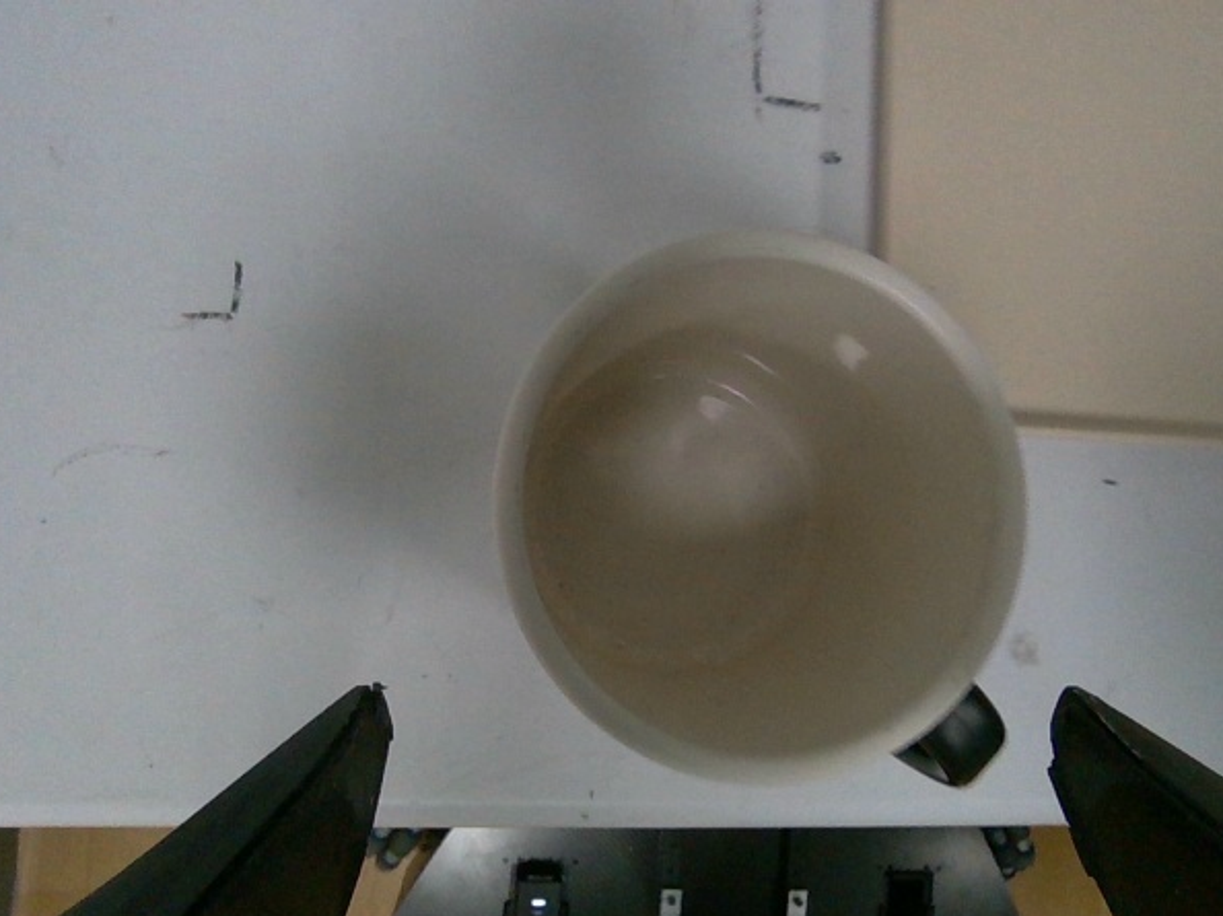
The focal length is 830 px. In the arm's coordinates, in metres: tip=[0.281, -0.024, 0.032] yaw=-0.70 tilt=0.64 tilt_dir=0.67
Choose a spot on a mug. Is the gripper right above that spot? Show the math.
Mug: pixel (760, 472)
Where the gripper would land: (588, 631)
Error right in the picture ~ 0.044 m
Error up in the picture ~ 0.044 m
Picture right, in the arm's axes = (cos(yaw), sin(yaw)) = (cos(-0.70), sin(-0.70)) = (0.765, -0.644)
Picture up, in the arm's axes = (-sin(yaw), cos(yaw)) = (0.644, 0.765)
Move = error right * picture right + error up * picture up = 0.044 * (0.765, -0.644) + 0.044 * (0.644, 0.765) = (0.062, 0.005) m
New position = tip + move = (0.281, -0.024) + (0.062, 0.005) = (0.343, -0.019) m
Length of the move = sqrt(0.062**2 + 0.005**2) = 0.062 m
Lined up (within 0.02 m)? 0.062 >= 0.02, so no
